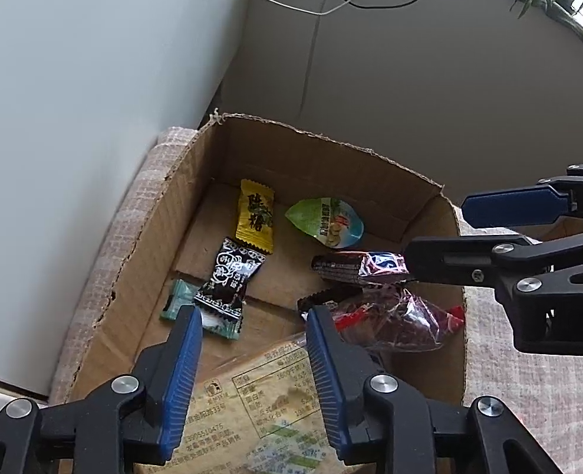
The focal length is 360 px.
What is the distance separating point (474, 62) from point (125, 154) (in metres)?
0.60

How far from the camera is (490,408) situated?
0.226 feet

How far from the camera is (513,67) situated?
52.1cm

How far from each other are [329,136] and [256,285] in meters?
0.55

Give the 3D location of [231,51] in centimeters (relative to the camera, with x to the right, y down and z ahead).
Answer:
(-9.1, -29.4, 51.8)

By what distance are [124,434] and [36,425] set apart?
2.1cm

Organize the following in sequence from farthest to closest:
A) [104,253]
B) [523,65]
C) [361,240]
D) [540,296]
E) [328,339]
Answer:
[523,65] > [361,240] > [104,253] > [328,339] > [540,296]

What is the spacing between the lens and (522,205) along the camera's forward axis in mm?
152

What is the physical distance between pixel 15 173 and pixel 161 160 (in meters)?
0.16

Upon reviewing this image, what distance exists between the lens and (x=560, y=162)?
661 mm

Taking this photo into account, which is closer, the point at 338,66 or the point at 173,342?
the point at 173,342

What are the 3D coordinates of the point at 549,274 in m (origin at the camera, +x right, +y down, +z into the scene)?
(0.069, 0.011, 0.078)

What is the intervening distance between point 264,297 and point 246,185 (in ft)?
0.26

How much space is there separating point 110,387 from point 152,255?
11.3cm

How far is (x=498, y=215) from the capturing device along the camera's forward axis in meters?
0.16

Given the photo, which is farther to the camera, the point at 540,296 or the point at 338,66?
the point at 338,66

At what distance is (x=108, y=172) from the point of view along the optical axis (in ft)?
0.68

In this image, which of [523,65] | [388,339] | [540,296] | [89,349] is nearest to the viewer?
[540,296]

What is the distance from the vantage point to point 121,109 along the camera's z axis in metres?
0.20

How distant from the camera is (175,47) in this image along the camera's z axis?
26.0cm

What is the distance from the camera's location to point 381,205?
0.25m

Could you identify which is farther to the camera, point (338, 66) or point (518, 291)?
point (338, 66)

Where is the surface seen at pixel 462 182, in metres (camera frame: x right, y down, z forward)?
(0.397, -0.121, 0.766)
